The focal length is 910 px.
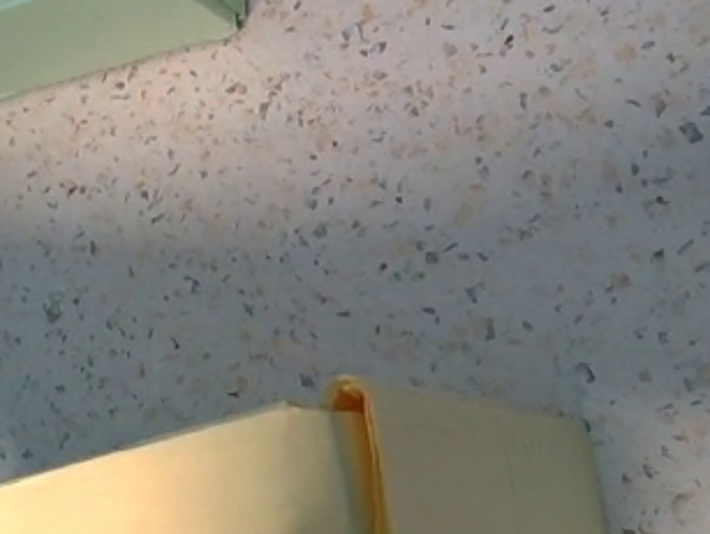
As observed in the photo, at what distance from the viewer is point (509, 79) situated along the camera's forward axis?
199 millimetres

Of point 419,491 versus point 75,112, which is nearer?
point 419,491

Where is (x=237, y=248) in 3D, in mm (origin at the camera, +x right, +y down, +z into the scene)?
(-29, -4, 223)

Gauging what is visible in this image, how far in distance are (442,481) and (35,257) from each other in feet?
0.581

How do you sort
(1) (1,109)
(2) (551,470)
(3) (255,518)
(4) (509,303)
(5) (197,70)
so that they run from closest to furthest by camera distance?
(3) (255,518), (2) (551,470), (4) (509,303), (5) (197,70), (1) (1,109)

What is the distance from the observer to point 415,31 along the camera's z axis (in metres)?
0.212

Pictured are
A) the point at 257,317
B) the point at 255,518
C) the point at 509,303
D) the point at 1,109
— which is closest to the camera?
the point at 255,518

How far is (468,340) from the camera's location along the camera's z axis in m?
0.194

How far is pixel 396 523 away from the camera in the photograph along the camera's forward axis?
95mm

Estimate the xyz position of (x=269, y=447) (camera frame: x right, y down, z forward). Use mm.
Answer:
(-9, 19, 95)

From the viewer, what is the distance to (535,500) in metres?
0.139

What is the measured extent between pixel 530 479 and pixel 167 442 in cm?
6.3

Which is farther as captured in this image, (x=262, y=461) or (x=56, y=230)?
(x=56, y=230)

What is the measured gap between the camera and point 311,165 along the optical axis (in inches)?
8.58

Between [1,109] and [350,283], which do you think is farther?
[1,109]

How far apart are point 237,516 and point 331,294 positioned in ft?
0.383

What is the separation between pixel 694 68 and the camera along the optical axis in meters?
0.183

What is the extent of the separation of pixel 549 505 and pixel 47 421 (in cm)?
14.9

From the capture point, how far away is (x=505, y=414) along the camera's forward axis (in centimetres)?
13.7

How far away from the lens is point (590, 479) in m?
0.173

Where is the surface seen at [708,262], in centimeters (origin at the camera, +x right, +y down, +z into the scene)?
(6.8, -0.1, 17.6)

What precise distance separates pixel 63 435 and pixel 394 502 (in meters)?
0.165
